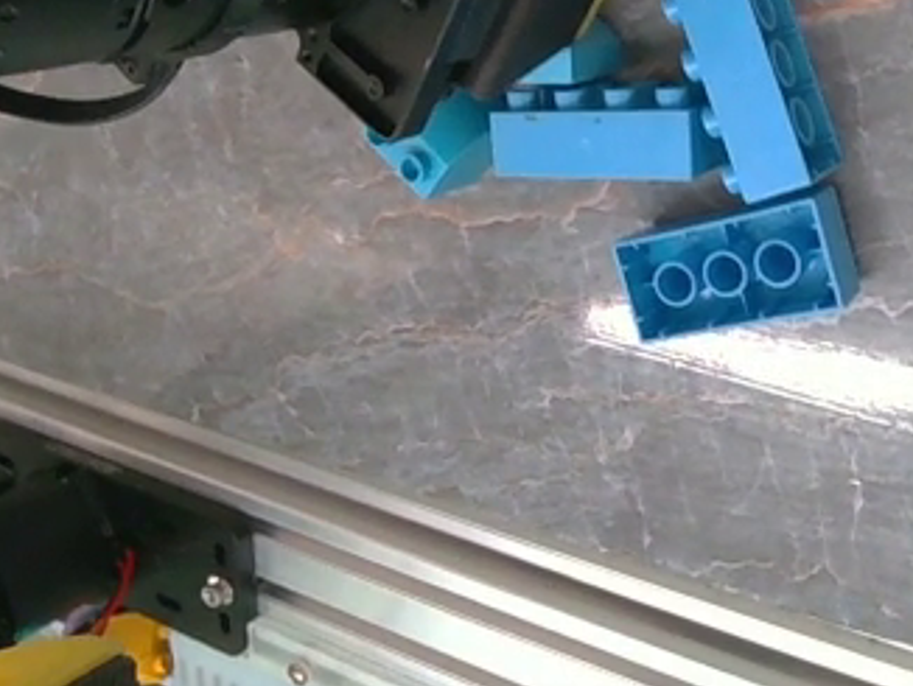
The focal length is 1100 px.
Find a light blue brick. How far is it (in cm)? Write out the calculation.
Location: (597, 130)
Edges: (606, 85), (606, 177)
Span in the image = 177 - 85 = 92 px
Physical span: about 2.5 cm
Depth = focal length * physical span / span in the image = 1100 * 2.5 / 92 = 29.9 cm
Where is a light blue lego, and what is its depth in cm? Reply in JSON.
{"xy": [726, 1], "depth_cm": 27.7}
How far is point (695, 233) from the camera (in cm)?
31.6
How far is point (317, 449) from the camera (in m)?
0.435
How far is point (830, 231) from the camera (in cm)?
29.3
